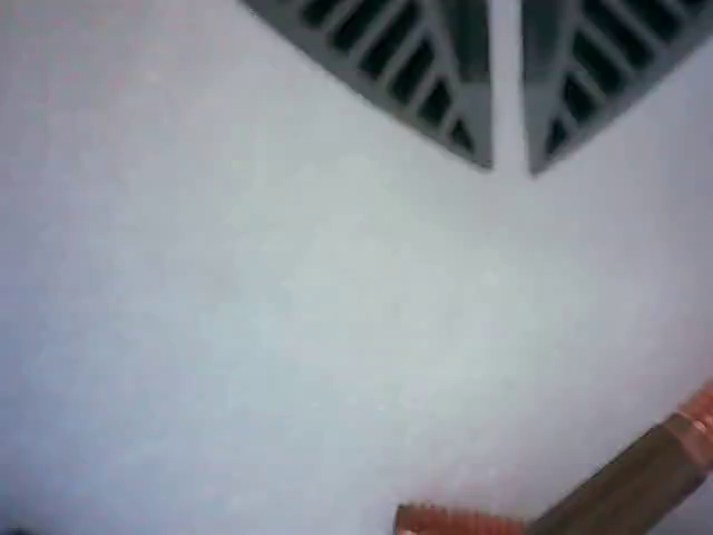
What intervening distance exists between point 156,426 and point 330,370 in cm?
6.1

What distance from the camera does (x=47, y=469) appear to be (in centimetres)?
16.7

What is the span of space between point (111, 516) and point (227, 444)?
44 mm

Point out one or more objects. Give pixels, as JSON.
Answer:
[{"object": "bolt", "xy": [624, 488]}]

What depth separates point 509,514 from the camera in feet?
0.492

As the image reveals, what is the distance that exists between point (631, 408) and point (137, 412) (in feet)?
0.514

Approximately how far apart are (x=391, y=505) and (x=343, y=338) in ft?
0.172

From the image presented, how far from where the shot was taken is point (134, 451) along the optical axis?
16.6 cm

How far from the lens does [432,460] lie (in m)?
0.155

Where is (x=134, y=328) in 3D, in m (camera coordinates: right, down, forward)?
(-0.076, 0.021, 0.174)

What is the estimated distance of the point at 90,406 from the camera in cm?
17.0

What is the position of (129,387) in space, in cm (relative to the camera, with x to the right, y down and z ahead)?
(-7.6, 4.0, 17.0)

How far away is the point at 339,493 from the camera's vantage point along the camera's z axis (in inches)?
6.14

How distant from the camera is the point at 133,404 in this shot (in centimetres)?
16.9

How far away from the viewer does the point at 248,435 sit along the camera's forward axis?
6.39 inches
